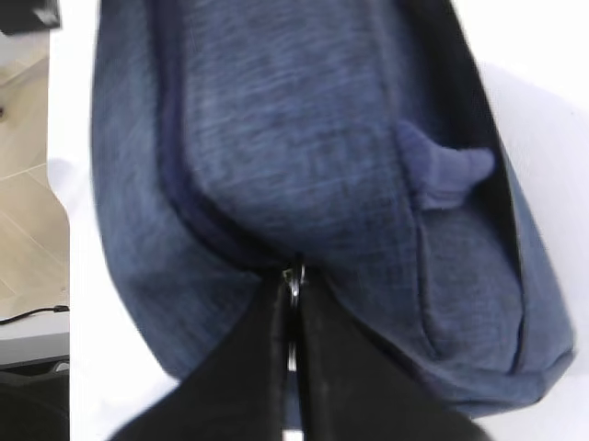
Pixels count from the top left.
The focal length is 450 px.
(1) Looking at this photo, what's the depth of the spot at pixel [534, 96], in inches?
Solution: 12.0 inches
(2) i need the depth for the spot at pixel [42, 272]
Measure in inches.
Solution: 59.3 inches
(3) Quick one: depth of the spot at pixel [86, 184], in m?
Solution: 0.404 meters
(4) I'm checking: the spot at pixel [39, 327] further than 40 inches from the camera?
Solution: No
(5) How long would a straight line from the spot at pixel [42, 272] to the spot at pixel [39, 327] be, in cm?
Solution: 85.3 centimeters
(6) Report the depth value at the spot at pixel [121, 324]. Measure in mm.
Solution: 345 millimeters
